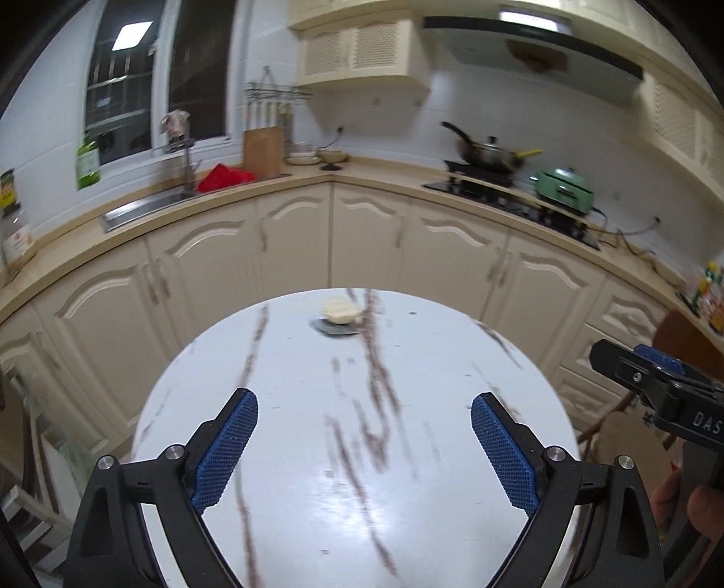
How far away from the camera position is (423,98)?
4.357ft

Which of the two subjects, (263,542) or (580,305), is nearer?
(263,542)

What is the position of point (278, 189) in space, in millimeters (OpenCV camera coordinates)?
(-356, -511, 1063)

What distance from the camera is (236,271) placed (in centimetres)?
106.7

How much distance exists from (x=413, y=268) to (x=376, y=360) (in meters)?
0.979

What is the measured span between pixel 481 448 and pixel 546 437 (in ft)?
0.307

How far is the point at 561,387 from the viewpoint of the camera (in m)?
1.109

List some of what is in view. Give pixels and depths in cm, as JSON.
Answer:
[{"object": "round white marble-veined tabletop", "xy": [294, 452], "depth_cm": 25.7}]

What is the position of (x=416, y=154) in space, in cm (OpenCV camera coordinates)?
(31.0, -97.3, 154.6)

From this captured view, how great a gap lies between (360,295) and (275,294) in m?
0.909

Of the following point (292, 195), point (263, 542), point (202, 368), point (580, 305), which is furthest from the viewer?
point (292, 195)

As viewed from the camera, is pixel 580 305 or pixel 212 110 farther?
pixel 212 110

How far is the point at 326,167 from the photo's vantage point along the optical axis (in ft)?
4.640

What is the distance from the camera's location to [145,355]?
0.816 m

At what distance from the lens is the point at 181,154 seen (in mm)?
1063

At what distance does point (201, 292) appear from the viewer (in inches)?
37.61

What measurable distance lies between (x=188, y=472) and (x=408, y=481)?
230mm

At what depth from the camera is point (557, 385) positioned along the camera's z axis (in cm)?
111.8
